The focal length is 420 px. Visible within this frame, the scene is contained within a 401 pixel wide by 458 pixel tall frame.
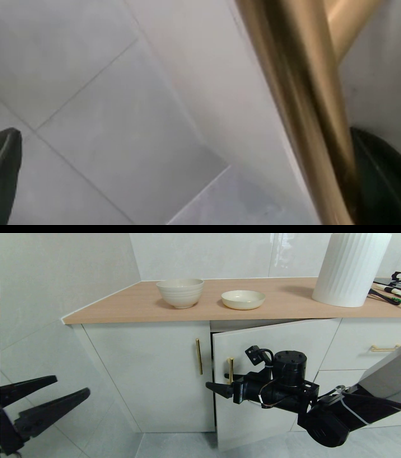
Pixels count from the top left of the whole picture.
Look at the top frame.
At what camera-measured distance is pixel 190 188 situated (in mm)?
855

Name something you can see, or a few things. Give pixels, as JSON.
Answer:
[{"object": "brass handle", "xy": [303, 128]}]

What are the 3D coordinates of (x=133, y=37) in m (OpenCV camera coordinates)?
(-0.100, -0.109, 0.618)

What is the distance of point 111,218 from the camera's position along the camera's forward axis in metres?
0.774

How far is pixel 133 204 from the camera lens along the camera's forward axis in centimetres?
79.1

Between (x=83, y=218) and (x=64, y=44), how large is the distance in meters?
0.335

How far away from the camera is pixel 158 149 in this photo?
2.484 feet

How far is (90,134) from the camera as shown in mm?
659

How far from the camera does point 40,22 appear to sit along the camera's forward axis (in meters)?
0.533

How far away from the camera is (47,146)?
62.8 centimetres

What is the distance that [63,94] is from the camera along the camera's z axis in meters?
0.598

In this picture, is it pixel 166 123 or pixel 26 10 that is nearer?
pixel 26 10

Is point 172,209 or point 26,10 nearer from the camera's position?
point 26,10

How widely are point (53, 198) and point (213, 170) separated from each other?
334 millimetres

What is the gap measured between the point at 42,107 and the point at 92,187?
0.193 meters

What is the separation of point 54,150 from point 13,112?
0.320 ft

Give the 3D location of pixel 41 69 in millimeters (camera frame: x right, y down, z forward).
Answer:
(-218, -60, 562)
